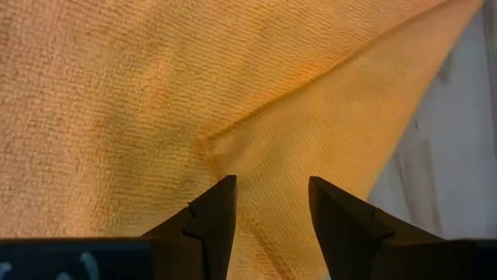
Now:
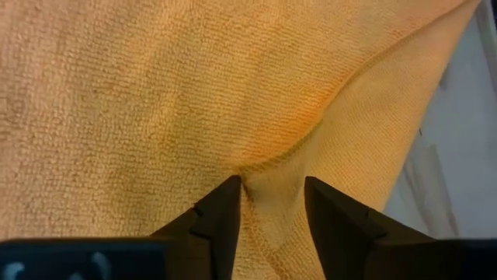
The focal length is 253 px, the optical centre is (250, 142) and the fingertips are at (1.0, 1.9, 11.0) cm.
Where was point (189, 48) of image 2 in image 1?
[193, 3]
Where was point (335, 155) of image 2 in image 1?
[330, 132]
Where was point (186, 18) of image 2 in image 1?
out of view
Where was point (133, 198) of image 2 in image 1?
[120, 150]
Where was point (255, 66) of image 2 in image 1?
[259, 31]
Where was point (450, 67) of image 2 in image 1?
[452, 58]
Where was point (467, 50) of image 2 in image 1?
[470, 43]
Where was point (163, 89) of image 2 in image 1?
[162, 42]
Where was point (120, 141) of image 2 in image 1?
[111, 89]
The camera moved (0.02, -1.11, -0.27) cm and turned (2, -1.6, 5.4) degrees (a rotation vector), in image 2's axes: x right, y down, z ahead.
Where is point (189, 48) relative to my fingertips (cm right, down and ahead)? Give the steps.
In image 1: (193, 3)
Lens distortion: small
Without the rotation = (193, 3) rotated by (-2, 1.6, -5.4) degrees = (189, 21)
Shift in y = 21 - 48 = -27 px
Pixels from centre = 21 - 142 = -121 px
Depth = (focal length * move down - pixels from centre * move ahead) / shift = (253 * (-1.11) - (-121) * (-0.27)) / (-27) = (-280.83 - 32.67) / (-27) = -313.5 / (-27) = 11.6 cm
Right of the camera = (x - centre x) * depth / focal length = (189 - 250) * 11.6 / 253 = -2.8 cm
Down from the camera = (y - centre y) * depth / focal length = (48 - 142) * 11.6 / 253 = -4.3 cm
From the fingertips = (right, down, depth) - fingertips = (-2.8, -4.3, 11.6) - (1.0, 1.9, 11.0) = (-3.8, -6.2, 0.6) cm
Would the fingertips close on that exact spot? no
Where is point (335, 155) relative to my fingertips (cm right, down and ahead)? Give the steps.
In image 1: (330, 132)
Lens distortion: small
Without the rotation = (330, 132) rotated by (-2, 1.6, -5.4) degrees = (337, 133)
Shift in y = 133 - 155 = -22 px
Pixels from centre = 133 - 142 = -9 px
Depth = (focal length * move down - pixels from centre * move ahead) / shift = (253 * (-1.11) - (-9) * (-0.27)) / (-22) = (-280.83 - 2.43) / (-22) = -283.26 / (-22) = 12.9 cm
Right of the camera = (x - centre x) * depth / focal length = (335 - 250) * 12.9 / 253 = 4.3 cm
Down from the camera = (y - centre y) * depth / focal length = (155 - 142) * 12.9 / 253 = 0.7 cm
From the fingertips = (right, down, depth) - fingertips = (4.3, 0.7, 12.9) - (1.0, 1.9, 11.0) = (3.3, -1.2, 1.9) cm
Would the fingertips close on that exact spot? no
